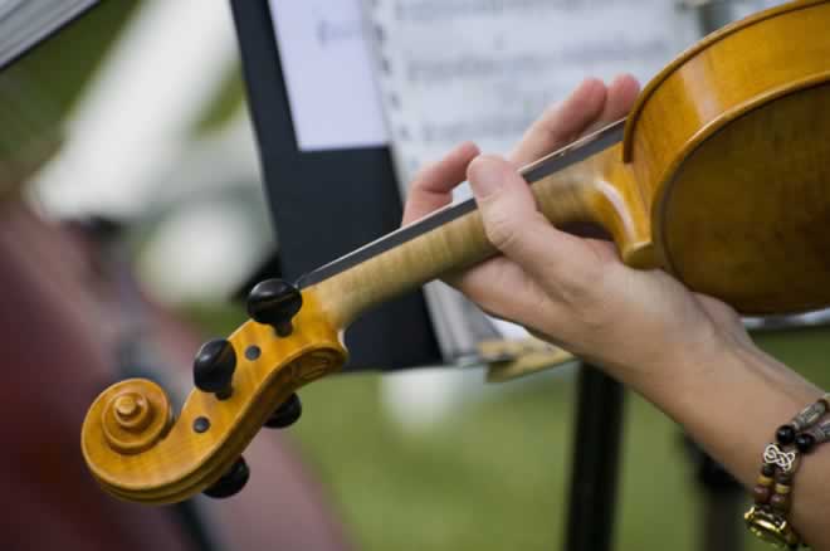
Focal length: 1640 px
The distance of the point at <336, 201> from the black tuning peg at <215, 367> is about 16.5 cm.
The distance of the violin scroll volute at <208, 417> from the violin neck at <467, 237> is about 11.6 cm.
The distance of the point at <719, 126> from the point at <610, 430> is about 27.5 cm.
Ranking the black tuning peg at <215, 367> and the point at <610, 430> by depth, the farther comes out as the point at <610, 430>.
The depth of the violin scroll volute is 60.1 cm.
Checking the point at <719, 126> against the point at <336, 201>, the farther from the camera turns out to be the point at <336, 201>.
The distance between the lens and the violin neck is 61.3 cm.
